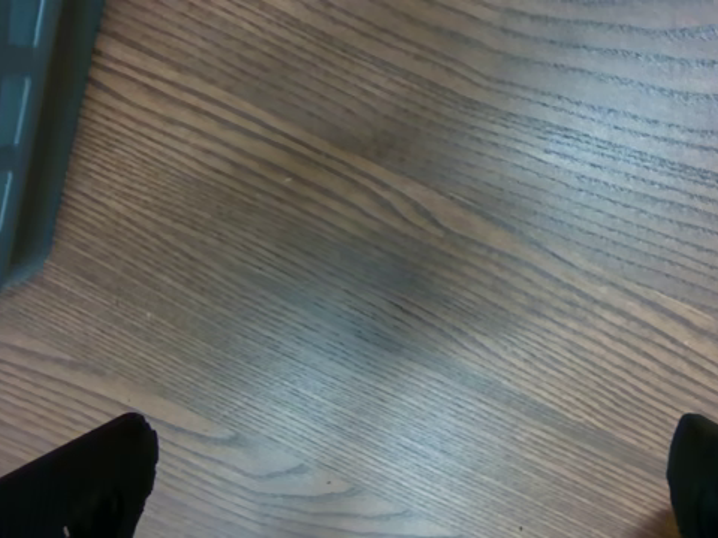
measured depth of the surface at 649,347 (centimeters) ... 21.3
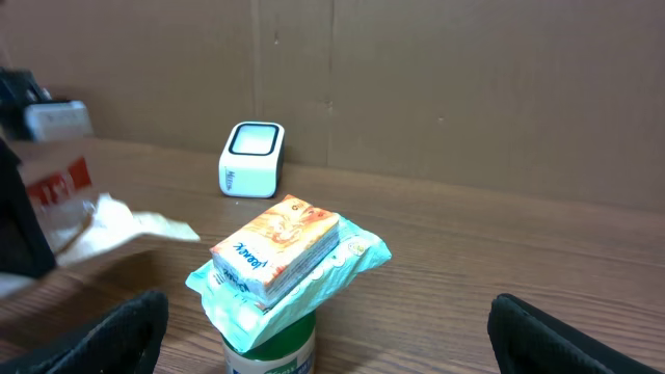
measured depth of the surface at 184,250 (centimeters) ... 40.9
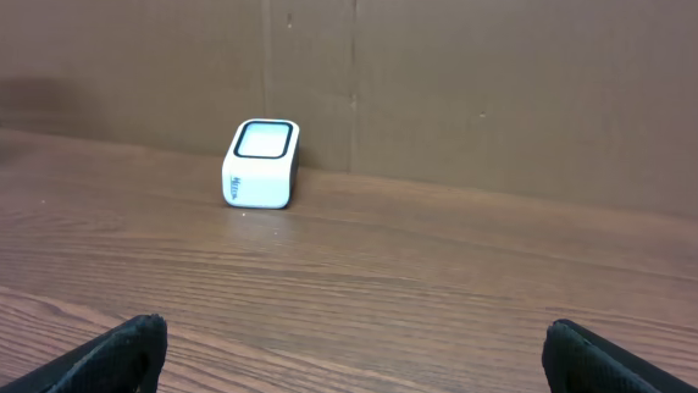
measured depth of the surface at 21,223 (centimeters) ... 48.7
